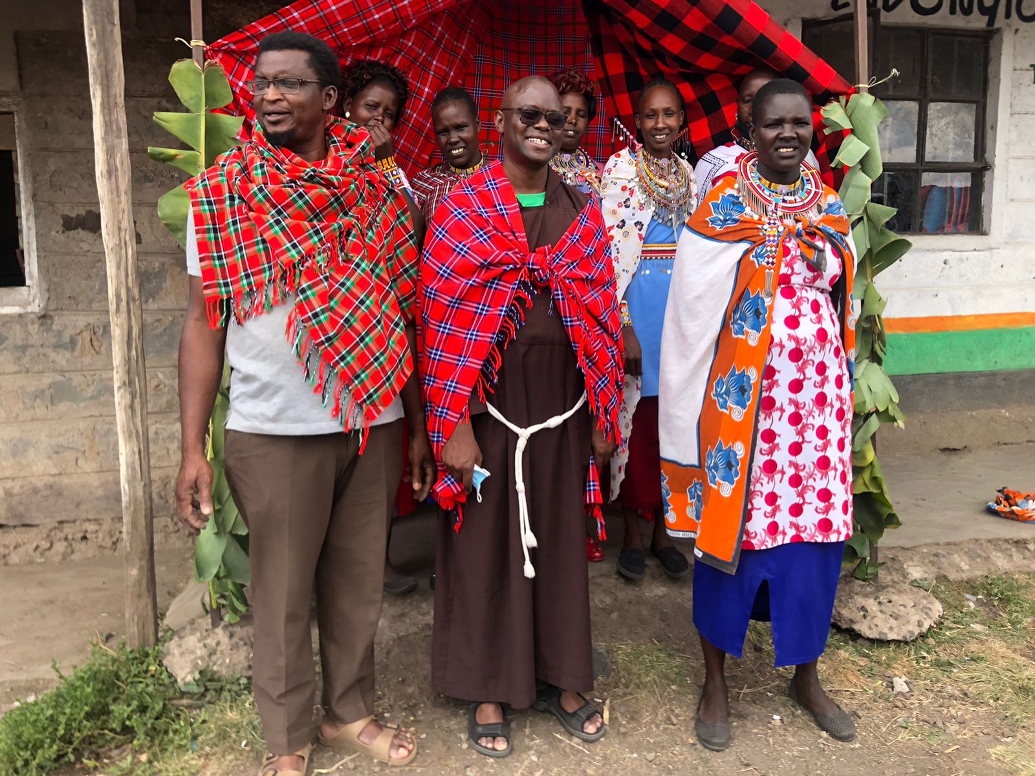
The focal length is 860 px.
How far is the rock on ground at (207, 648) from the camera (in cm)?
302.1
